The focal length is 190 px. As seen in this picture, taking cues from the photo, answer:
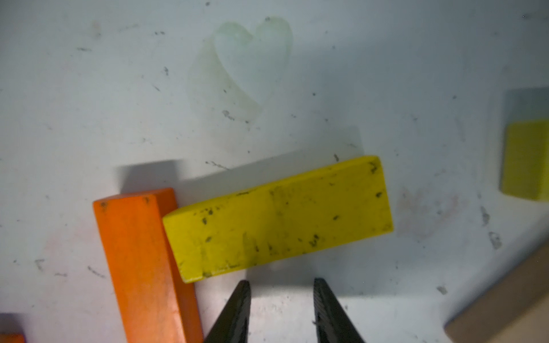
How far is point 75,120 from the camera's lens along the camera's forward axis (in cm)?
9.2

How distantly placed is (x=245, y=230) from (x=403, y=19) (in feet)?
0.341

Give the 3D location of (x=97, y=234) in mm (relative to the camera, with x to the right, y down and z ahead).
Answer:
(-92, 27, 99)

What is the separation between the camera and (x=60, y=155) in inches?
3.71

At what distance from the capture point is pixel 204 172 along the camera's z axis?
0.091 meters

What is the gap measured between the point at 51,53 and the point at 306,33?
0.380 ft

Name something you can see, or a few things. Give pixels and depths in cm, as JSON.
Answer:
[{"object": "orange bar", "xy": [140, 267], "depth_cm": 8.4}]

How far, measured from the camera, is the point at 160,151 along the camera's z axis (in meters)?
0.092

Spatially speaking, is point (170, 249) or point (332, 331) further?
point (170, 249)

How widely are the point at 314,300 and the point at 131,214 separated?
0.090 meters

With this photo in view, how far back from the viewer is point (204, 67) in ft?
0.282

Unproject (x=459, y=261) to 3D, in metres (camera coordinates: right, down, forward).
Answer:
(0.087, 0.037, 0.092)

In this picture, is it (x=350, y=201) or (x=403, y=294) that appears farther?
(x=403, y=294)

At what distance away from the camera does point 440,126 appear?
0.084 m

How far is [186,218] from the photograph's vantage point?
80 mm

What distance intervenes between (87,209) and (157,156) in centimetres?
4.6

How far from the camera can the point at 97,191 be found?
0.096 m
